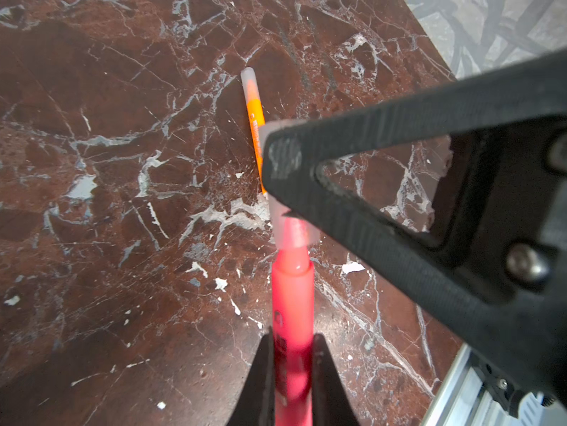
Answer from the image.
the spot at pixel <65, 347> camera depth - 16.3cm
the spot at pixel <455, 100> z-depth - 4.7cm
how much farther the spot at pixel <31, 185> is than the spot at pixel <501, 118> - 13.5cm
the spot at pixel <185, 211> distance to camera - 20.9cm
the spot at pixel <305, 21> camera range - 32.2cm
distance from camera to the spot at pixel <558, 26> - 35.2cm
